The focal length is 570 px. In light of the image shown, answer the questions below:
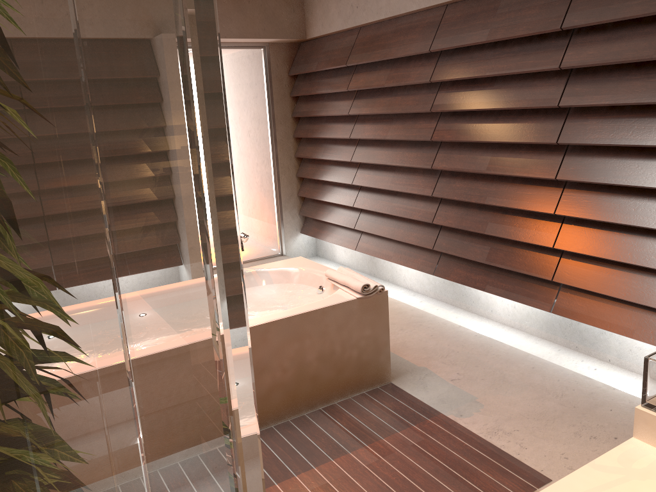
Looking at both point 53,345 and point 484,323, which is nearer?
point 53,345

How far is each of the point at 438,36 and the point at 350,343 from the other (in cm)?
210

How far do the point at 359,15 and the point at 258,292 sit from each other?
95.6 inches

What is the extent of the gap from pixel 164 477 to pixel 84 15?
26 centimetres

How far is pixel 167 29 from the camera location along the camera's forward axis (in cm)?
30

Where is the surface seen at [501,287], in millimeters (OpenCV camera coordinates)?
(1078, 257, 3535)

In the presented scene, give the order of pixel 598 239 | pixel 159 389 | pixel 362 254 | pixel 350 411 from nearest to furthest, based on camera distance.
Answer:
pixel 159 389 → pixel 350 411 → pixel 598 239 → pixel 362 254

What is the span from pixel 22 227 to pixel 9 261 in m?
0.02

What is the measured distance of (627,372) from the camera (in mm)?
3038

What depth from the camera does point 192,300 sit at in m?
0.33

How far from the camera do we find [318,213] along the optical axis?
534cm

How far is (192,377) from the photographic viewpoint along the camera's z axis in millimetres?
339

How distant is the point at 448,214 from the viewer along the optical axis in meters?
3.84

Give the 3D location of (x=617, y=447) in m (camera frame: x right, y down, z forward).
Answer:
(0.66, 0.46, 1.30)

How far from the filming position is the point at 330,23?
4713 mm

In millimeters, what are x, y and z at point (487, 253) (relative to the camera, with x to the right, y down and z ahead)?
(1006, 47, 3591)

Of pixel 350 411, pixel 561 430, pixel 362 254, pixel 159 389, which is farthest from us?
pixel 362 254

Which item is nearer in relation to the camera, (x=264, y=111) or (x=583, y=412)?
(x=583, y=412)

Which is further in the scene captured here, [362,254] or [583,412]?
[362,254]

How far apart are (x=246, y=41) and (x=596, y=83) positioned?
312 cm

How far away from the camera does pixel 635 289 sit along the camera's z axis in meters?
2.79

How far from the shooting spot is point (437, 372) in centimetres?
302

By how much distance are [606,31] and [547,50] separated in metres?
0.32
